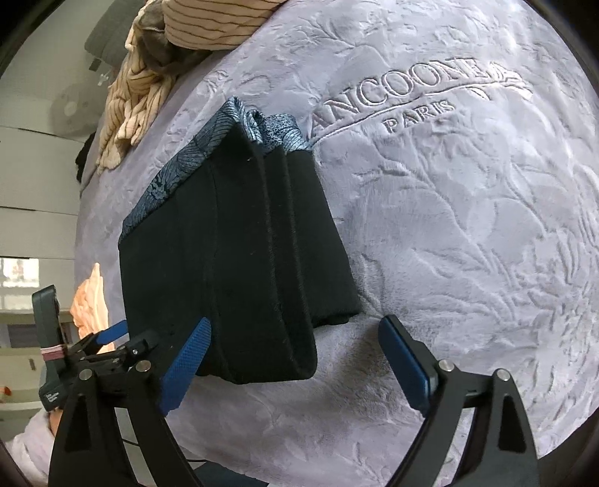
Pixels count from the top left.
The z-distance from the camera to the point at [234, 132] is 6 inches.
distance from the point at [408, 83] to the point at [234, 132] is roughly 6 inches
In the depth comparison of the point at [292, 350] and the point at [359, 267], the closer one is the point at [292, 350].
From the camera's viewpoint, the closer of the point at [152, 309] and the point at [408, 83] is the point at [408, 83].
